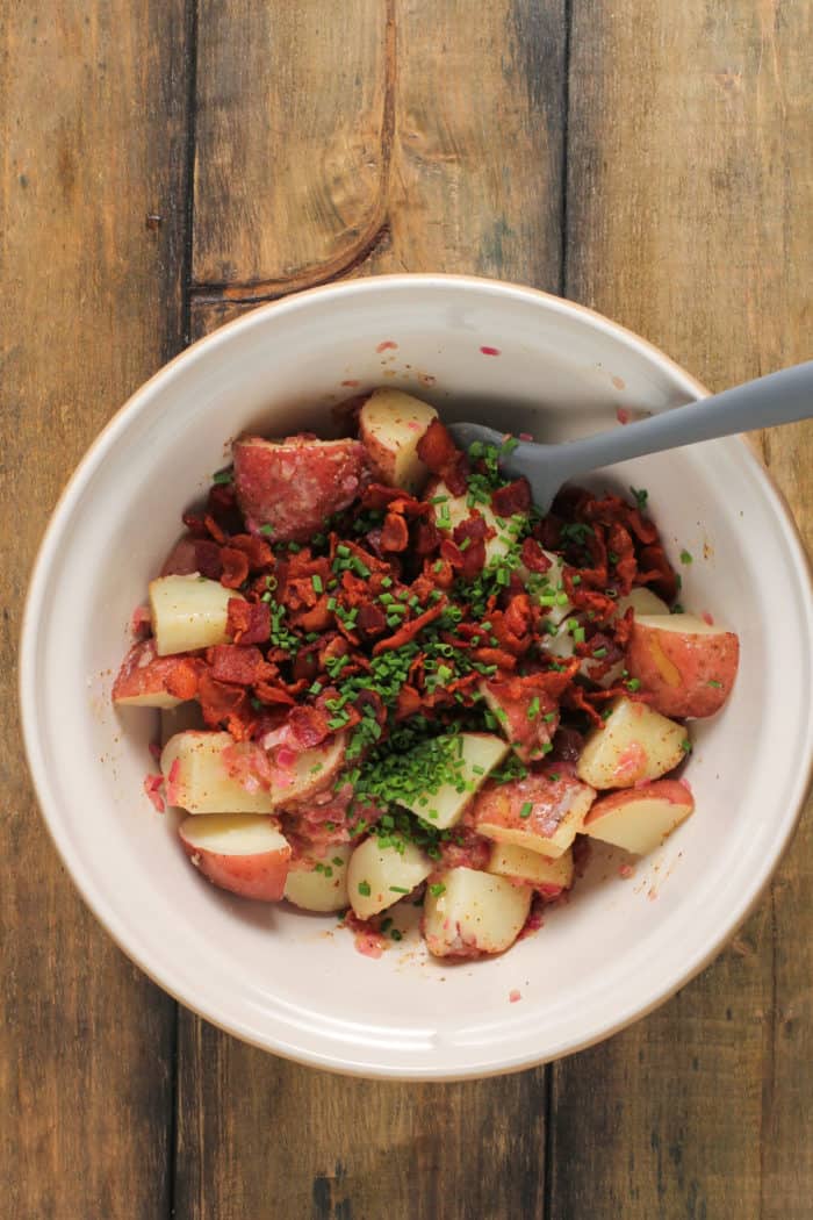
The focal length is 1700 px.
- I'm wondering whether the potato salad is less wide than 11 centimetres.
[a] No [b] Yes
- a
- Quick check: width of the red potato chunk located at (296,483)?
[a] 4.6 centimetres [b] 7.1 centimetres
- a
